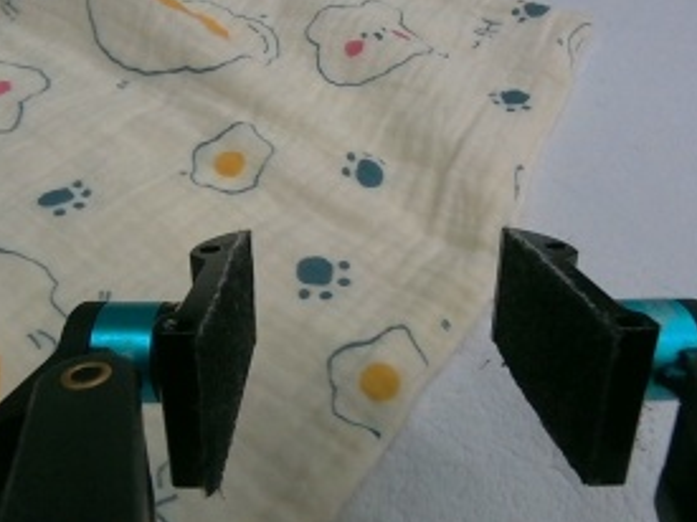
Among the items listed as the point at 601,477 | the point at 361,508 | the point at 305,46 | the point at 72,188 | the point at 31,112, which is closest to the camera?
the point at 601,477

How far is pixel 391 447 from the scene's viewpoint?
0.132 m

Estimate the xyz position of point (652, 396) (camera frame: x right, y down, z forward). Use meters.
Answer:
(0.042, 0.019, 0.078)

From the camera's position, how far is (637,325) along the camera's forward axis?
73 mm

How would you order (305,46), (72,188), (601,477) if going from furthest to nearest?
1. (305,46)
2. (72,188)
3. (601,477)

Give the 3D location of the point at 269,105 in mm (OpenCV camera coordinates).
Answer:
(-30, -59, 205)

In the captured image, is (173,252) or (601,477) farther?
(173,252)

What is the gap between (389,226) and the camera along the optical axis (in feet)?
0.569

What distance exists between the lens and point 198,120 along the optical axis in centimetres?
19.7

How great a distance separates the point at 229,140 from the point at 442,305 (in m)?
0.094

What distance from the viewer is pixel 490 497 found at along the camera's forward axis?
5.02 inches

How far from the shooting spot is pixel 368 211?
17.7 centimetres

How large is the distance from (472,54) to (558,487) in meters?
0.174

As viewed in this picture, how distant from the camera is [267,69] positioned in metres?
0.217

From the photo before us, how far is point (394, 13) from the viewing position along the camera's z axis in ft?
0.818

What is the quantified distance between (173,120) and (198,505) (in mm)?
133

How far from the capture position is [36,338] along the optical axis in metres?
0.141

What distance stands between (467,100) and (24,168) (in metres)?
0.162

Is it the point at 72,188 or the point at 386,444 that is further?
the point at 72,188

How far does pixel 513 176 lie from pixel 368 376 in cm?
9.1

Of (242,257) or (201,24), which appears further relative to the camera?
(201,24)

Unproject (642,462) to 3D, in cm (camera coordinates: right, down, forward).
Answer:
(6.3, 4.3, 12.2)
